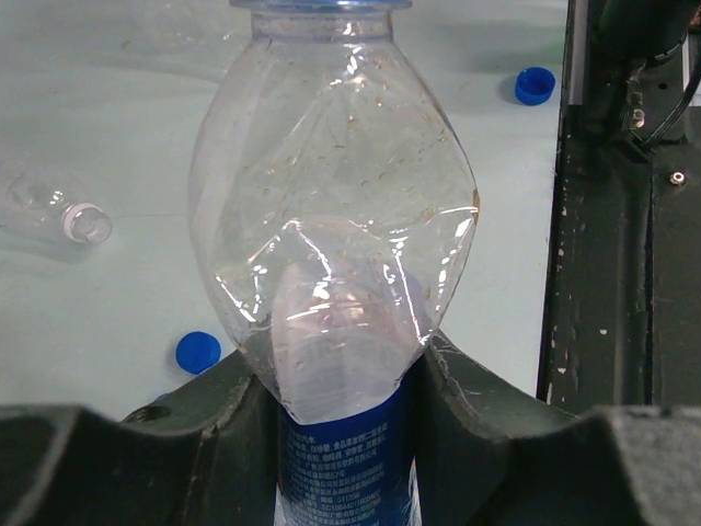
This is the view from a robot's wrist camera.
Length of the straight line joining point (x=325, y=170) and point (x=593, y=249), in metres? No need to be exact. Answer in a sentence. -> Going straight from point (x=325, y=170) to point (x=593, y=249) covers 0.30 meters.
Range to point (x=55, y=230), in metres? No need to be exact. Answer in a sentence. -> Point (x=55, y=230) appears at a camera distance of 0.38 meters.
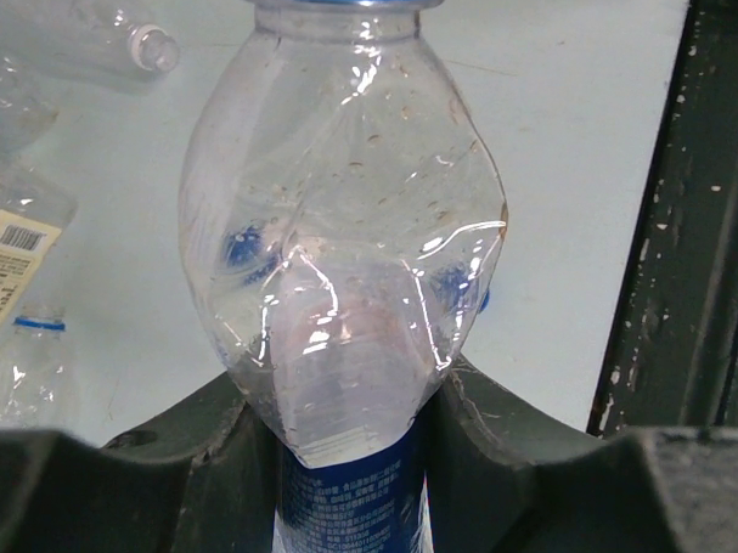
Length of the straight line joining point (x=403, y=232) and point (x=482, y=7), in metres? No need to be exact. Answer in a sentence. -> Going straight from point (x=403, y=232) to point (x=482, y=7) covers 0.34 meters.
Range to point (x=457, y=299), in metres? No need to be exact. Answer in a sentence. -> Point (x=457, y=299) appears at a camera distance of 0.10 meters.
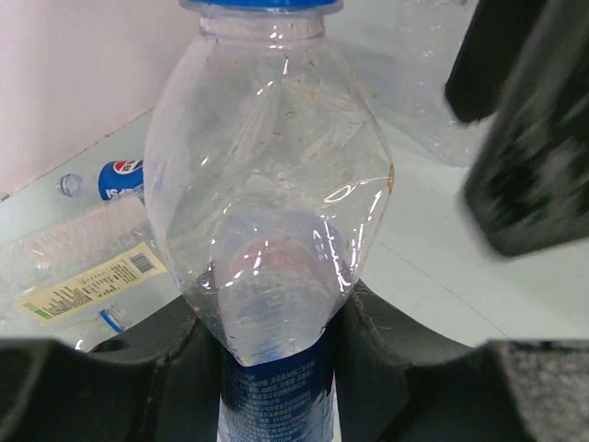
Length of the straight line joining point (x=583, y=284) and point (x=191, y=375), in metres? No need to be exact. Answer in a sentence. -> Going straight from point (x=583, y=284) to point (x=191, y=375) covers 0.38 meters.
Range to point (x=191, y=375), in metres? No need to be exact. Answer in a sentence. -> Point (x=191, y=375) appears at a camera distance of 0.08 meters.
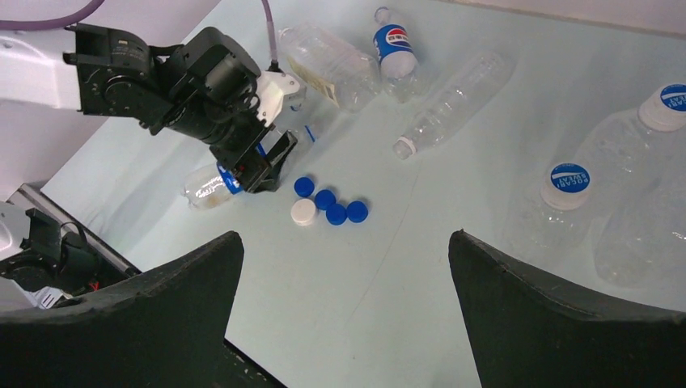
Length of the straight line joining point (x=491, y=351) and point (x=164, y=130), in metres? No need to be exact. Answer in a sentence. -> Going straight from point (x=491, y=351) to point (x=164, y=130) covers 0.72 meters.
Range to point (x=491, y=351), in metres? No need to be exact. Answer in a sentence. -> Point (x=491, y=351) appears at a camera distance of 0.10 meters.
